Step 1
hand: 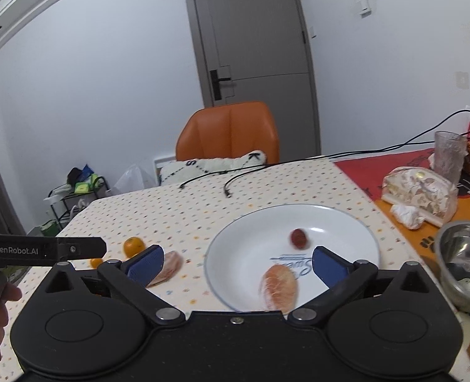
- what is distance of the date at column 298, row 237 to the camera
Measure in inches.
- About 11.7 inches.
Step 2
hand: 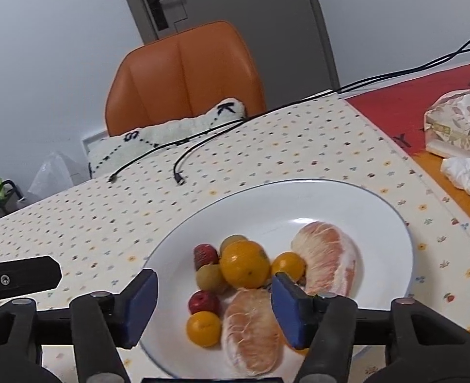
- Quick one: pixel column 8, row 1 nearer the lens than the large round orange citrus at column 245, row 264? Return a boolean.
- False
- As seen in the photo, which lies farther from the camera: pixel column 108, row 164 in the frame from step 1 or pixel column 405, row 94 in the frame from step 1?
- Pixel column 108, row 164 in the frame from step 1.
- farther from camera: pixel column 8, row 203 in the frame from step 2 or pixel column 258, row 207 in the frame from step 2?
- Pixel column 8, row 203 in the frame from step 2.
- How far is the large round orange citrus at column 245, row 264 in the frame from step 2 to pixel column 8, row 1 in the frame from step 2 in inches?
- About 74.1 inches.
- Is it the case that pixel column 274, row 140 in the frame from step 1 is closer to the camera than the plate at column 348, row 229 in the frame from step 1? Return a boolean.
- False
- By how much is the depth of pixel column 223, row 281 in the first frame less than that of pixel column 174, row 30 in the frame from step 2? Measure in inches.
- 53.2 inches.
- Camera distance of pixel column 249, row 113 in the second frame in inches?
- About 33.9 inches.
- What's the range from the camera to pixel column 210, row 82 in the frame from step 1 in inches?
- About 63.5 inches.
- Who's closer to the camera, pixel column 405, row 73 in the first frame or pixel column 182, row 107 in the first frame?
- Pixel column 405, row 73 in the first frame.
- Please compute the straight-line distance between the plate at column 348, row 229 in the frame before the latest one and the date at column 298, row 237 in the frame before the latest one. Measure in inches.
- About 2.7 inches.
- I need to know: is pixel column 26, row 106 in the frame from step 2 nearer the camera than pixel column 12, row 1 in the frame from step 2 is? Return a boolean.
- False
